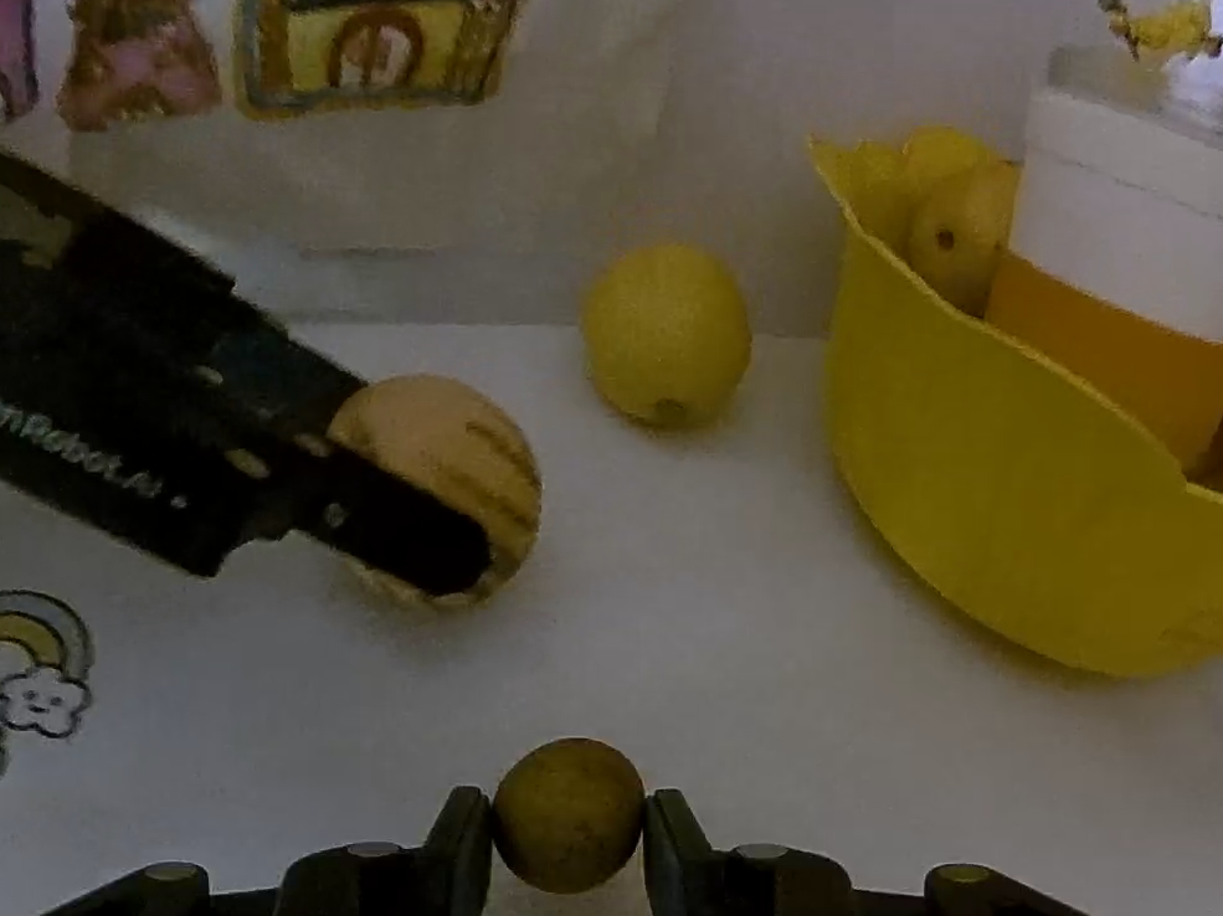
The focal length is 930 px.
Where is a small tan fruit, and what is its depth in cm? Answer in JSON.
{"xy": [960, 231], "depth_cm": 23.9}
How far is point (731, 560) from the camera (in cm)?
20.0
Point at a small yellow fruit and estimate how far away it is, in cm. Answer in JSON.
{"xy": [573, 797], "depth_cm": 12.2}
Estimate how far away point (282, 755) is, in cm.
14.7
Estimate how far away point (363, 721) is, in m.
0.15
